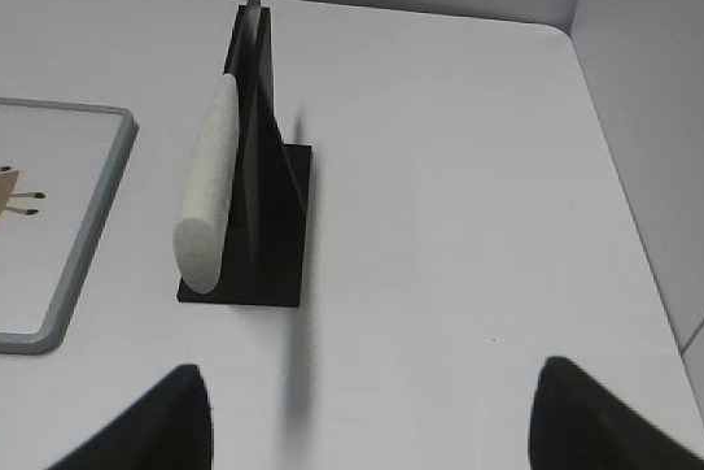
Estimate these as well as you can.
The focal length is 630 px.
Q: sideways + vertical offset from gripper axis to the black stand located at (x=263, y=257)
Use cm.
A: left by 7.1, down by 9.1
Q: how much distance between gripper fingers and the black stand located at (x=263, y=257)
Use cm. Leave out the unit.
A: 32.1
